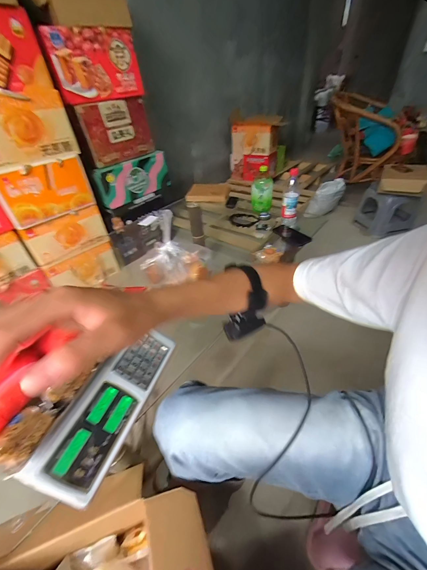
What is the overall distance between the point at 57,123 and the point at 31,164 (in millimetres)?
234

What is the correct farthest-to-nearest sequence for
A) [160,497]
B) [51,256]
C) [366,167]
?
[366,167] > [51,256] > [160,497]

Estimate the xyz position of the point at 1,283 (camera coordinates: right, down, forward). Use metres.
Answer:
(-1.048, -0.003, 1.230)

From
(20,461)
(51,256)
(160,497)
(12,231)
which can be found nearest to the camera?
(20,461)

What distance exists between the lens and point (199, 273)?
29.25 inches

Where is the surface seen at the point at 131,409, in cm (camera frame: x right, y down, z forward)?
(-16.6, 25.3, 48.6)

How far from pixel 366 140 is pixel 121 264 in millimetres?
2301

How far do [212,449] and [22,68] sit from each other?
1574 millimetres

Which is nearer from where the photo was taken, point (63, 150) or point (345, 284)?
point (345, 284)

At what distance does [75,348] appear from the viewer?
174 mm

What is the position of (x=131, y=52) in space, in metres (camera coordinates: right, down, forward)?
(-0.418, -1.185, 1.306)

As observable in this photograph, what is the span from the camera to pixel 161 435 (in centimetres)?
39.0

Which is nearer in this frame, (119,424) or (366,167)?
(119,424)

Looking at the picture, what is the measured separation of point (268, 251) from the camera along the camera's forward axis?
892 mm

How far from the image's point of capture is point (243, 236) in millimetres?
1802

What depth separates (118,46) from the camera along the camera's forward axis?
1272mm

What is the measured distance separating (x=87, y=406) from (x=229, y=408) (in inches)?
10.57

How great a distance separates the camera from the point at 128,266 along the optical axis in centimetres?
175.7

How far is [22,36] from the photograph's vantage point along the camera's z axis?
3.412 ft

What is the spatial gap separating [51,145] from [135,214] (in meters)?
0.557

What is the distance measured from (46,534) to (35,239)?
120.8 cm

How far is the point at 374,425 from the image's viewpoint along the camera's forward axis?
408 mm

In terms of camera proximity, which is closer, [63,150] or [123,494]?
[123,494]
